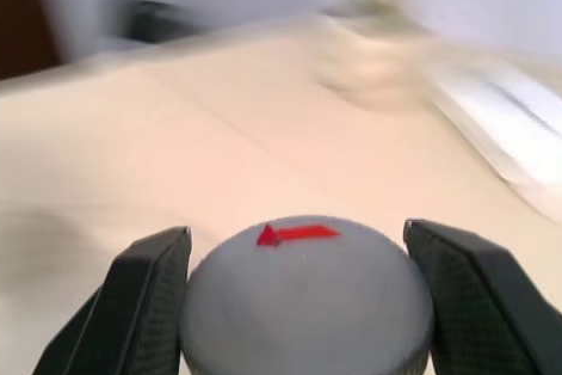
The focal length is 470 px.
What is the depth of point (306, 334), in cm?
7.6
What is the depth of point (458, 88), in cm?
46.2
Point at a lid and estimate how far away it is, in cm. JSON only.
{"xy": [306, 325], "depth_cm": 7.8}
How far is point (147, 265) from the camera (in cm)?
7.4
